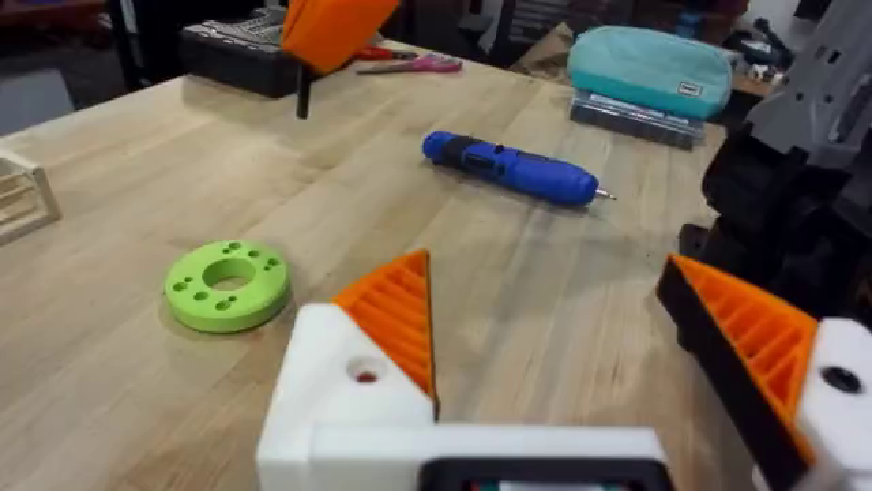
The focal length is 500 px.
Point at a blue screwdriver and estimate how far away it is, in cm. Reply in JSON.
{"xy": [547, 177], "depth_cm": 53.8}
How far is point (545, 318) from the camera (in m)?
0.414
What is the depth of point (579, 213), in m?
0.556
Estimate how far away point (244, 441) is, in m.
0.296
